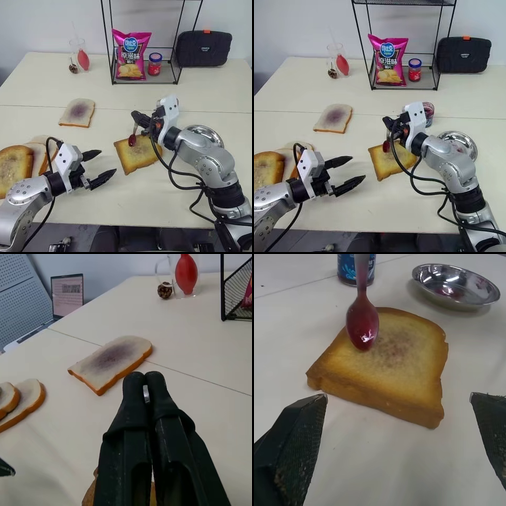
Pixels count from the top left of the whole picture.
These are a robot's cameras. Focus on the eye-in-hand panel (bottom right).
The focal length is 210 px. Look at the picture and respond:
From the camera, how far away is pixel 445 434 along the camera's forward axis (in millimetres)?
170

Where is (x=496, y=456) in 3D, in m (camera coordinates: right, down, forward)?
(0.045, 0.030, 0.081)

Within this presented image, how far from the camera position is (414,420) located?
0.166 meters

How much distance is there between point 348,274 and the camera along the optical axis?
0.308 metres

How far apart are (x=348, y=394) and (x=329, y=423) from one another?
1.07 inches

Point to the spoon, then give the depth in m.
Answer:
(362, 322), 0.172 m

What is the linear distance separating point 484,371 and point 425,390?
0.102 meters

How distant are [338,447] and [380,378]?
6.2cm

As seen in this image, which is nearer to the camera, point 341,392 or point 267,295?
point 341,392

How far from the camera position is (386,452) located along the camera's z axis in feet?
0.503

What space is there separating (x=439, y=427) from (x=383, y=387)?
5.8 centimetres

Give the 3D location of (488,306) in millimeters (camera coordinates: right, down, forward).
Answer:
(179, -121, 342)

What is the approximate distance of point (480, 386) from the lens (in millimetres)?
213

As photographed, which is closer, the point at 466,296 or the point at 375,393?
the point at 375,393

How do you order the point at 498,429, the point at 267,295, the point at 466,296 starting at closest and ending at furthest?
the point at 498,429 < the point at 267,295 < the point at 466,296

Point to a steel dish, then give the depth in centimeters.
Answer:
(456, 287), 36.2 centimeters

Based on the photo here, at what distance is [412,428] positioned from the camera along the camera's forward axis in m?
0.170

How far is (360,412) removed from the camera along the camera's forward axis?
17.4cm

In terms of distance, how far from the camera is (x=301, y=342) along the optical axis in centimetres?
22.2
